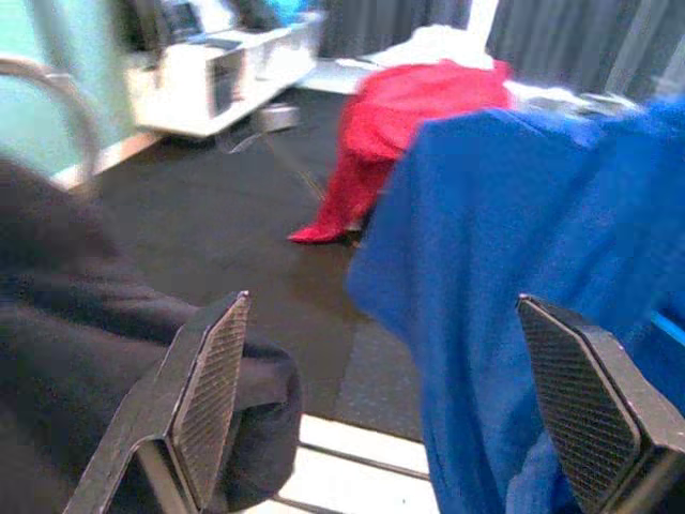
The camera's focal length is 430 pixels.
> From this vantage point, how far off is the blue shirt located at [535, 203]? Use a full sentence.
Looking through the camera, the blue shirt located at [535, 203] is about 25 cm away.
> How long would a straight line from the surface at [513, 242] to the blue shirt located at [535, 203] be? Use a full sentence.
The segment joining the surface at [513, 242] and the blue shirt located at [535, 203] has a length of 3 cm.
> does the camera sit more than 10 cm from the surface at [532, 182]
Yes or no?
yes
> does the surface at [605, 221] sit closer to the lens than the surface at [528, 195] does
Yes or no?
yes
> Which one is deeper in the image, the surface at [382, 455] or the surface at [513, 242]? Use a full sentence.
Depth comparison of the surface at [513, 242] and the surface at [382, 455]: the farther is the surface at [382, 455].
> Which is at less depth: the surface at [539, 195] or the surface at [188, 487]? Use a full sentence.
Between the surface at [539, 195] and the surface at [188, 487], the one closer to the camera is the surface at [188, 487].
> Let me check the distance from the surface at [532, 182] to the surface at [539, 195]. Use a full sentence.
A string stretched from the surface at [532, 182] to the surface at [539, 195] would measure 1 cm.
